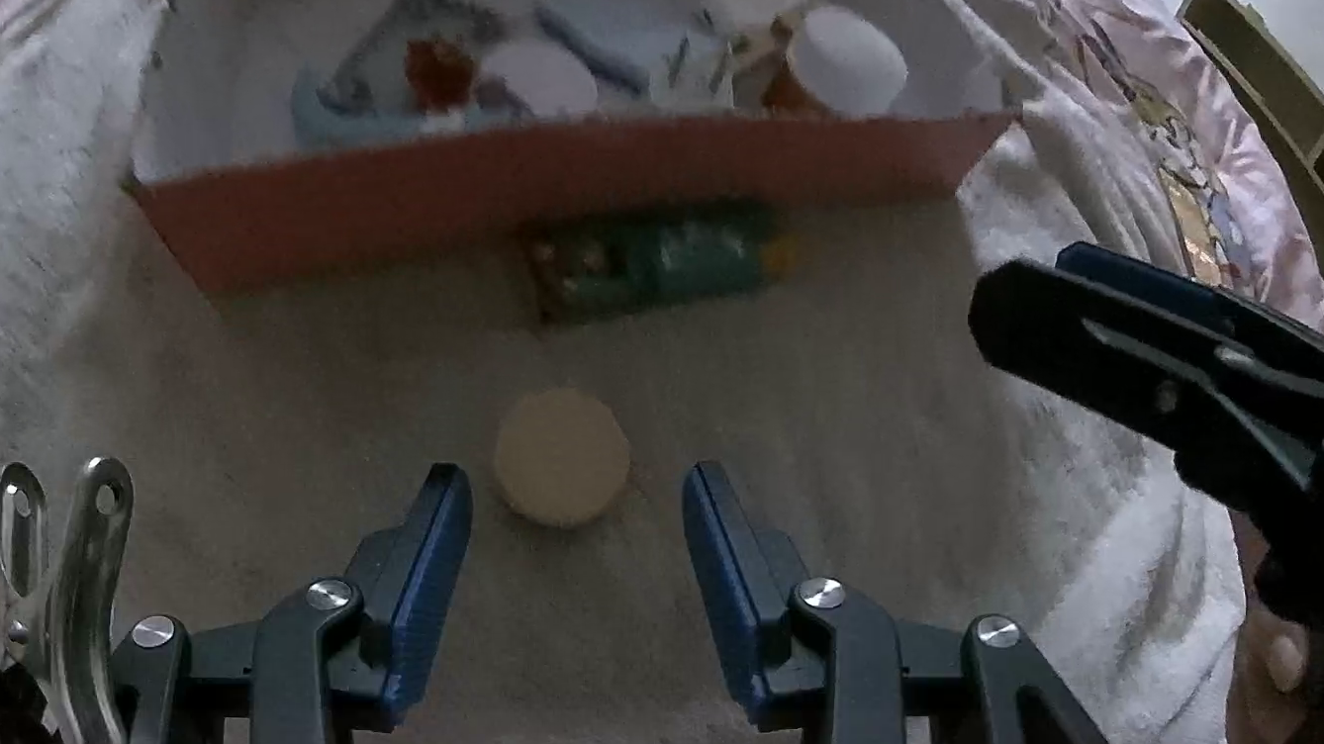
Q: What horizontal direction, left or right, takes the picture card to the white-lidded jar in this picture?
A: Right
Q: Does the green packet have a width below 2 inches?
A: Yes
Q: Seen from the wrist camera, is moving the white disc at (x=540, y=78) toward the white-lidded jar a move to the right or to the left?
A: Right
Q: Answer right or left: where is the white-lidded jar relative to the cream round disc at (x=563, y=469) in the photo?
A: Right
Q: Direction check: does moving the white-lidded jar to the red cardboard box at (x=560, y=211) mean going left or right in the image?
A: Left
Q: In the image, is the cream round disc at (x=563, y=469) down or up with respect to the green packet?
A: Down
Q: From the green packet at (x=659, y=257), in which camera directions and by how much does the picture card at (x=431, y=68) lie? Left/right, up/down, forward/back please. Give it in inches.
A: Left: 2.6 inches / up: 2.3 inches / forward: 0.2 inches
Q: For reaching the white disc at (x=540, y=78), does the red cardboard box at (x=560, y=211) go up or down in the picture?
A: Up
